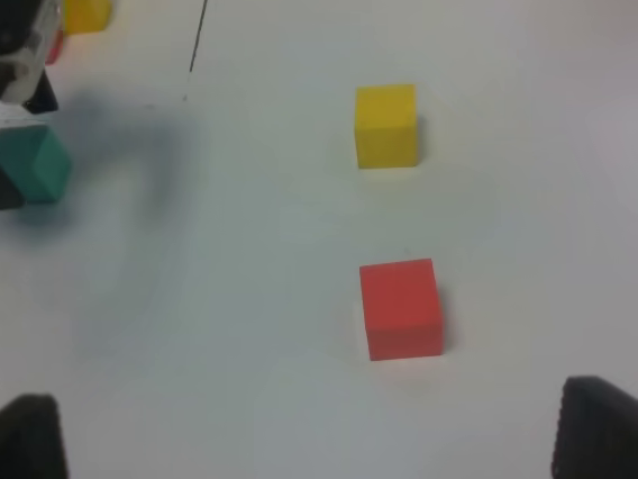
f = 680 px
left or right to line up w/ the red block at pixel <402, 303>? Right, as far as I can tell.
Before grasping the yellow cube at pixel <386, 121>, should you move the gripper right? yes
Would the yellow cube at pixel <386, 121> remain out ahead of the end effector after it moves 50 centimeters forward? no
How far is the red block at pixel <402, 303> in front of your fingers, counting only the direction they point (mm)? About 225 millimeters, forward only.
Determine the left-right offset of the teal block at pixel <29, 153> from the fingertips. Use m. It's 0.168 meters to the left.
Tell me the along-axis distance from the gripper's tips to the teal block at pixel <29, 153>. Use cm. The teal block at pixel <29, 153> is 37.9 centimeters ahead.
